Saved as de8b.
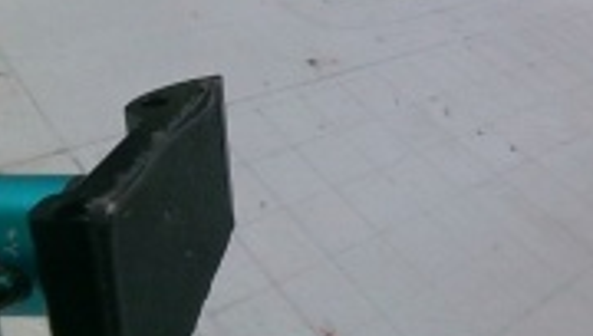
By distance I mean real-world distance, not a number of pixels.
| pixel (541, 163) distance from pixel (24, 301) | 225 mm |
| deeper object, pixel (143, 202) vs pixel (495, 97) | pixel (495, 97) |
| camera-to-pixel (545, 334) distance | 205 mm |
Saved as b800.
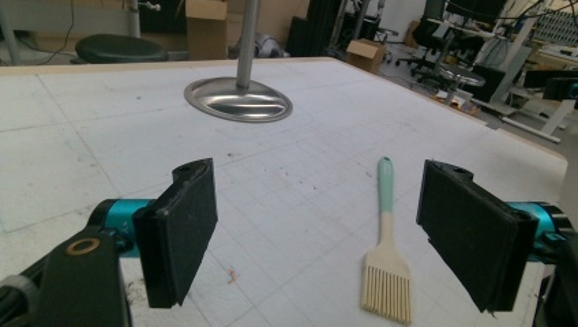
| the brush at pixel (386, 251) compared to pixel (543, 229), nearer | pixel (543, 229) |
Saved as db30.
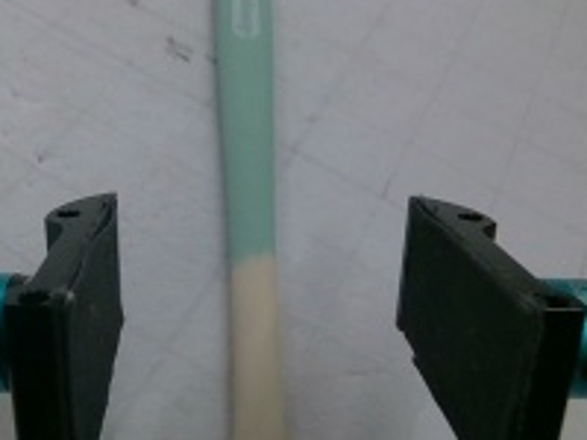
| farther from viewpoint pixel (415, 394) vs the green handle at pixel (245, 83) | the green handle at pixel (245, 83) |
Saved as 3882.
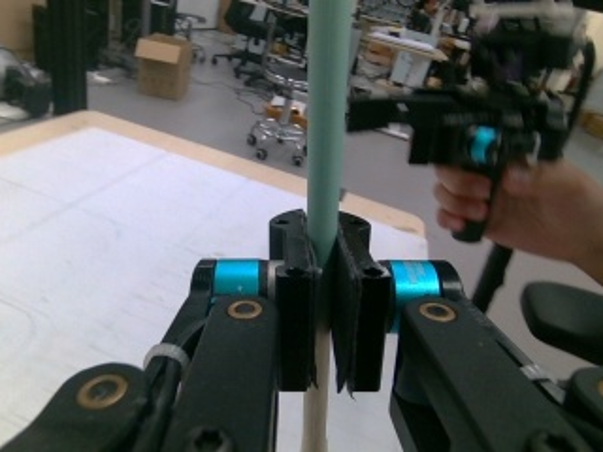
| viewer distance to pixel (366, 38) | 3367 mm |
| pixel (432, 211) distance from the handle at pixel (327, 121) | 2189 mm |
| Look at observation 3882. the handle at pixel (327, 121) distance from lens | 80 mm |
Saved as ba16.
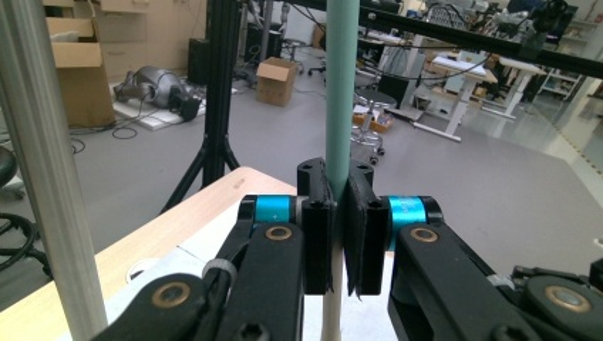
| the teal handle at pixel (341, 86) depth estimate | 80 mm |
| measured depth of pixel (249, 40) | 3426 mm |
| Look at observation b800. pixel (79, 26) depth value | 1627 mm |
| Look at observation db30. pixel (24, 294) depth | 68 mm |
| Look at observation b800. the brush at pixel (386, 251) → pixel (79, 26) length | 2044 mm |
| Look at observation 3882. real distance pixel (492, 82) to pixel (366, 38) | 3421 mm |
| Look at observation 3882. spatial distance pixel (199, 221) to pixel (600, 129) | 4991 mm |
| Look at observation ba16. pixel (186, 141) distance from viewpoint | 2001 mm |
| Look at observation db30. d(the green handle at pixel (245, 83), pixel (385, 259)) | 54 mm |
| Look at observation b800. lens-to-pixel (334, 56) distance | 3488 mm |
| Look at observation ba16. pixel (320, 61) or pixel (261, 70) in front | pixel (261, 70) |
